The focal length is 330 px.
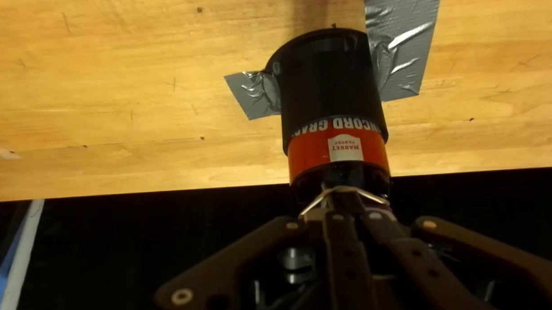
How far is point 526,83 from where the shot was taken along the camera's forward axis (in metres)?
0.304

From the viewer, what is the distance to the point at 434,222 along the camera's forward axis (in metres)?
0.121

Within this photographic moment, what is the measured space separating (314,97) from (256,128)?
0.134m

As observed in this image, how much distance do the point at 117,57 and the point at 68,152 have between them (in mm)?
190

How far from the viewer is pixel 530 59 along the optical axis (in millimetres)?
274

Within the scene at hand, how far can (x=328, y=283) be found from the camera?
0.085m

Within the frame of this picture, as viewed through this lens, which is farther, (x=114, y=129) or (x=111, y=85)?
(x=114, y=129)

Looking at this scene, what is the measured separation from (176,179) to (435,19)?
14.51 inches

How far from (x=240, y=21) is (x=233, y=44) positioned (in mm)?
22

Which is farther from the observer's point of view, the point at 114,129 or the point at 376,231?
the point at 114,129

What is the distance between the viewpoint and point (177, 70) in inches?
10.64

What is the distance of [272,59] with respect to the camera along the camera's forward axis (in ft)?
0.857

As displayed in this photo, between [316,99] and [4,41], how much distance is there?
227mm

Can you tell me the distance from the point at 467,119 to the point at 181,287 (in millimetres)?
363

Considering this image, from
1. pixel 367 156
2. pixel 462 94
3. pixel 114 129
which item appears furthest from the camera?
pixel 114 129

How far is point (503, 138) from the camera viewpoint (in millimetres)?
397

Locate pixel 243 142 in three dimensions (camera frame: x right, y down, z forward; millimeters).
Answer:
(-37, -15, 381)

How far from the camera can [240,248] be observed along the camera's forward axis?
0.106 meters

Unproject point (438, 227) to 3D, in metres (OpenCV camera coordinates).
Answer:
(0.058, 0.026, 0.117)

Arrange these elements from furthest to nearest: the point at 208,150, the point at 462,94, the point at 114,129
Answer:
the point at 208,150
the point at 114,129
the point at 462,94

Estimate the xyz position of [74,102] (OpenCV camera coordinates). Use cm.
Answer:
(-18.4, -4.8, 30.2)

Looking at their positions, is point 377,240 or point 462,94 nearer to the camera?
point 377,240

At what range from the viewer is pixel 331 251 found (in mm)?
97
